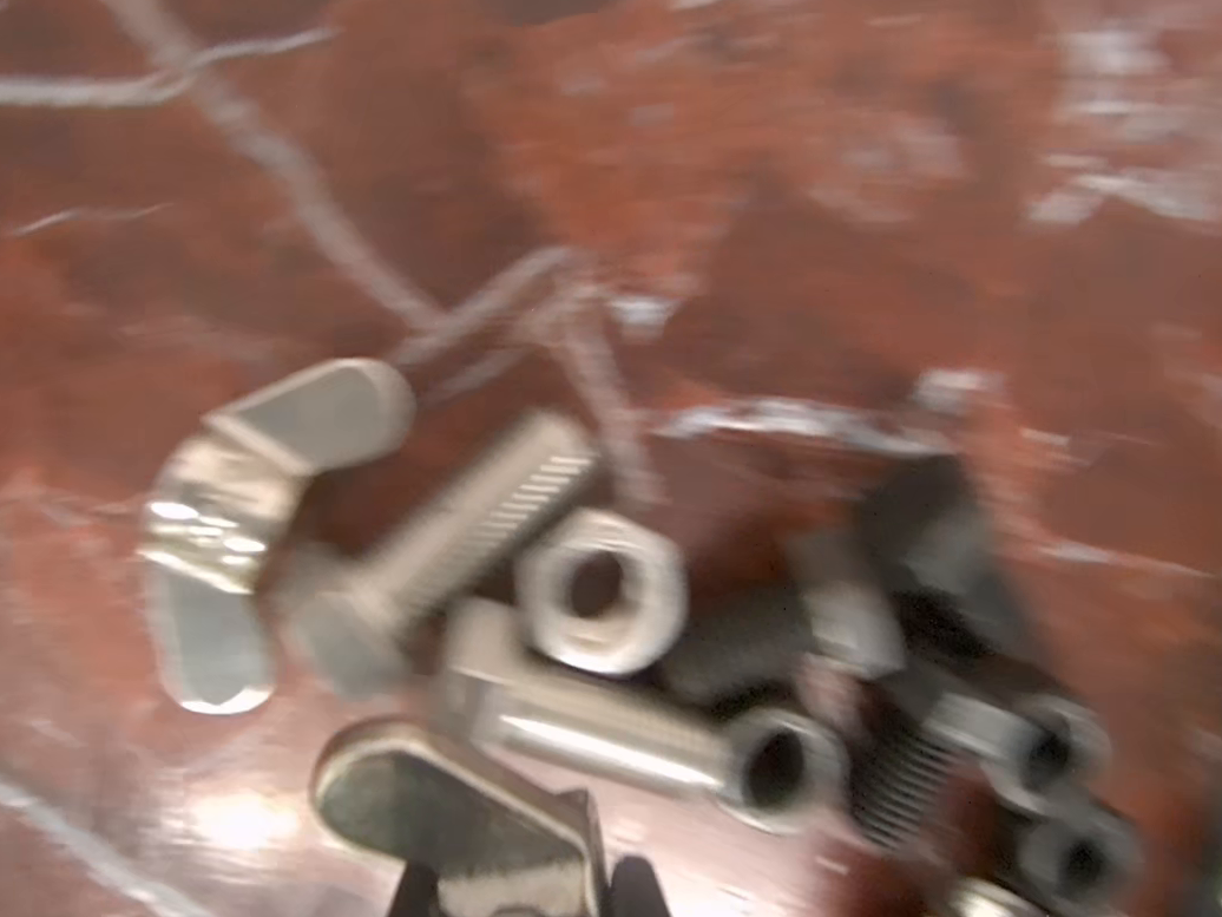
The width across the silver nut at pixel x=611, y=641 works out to 1in.
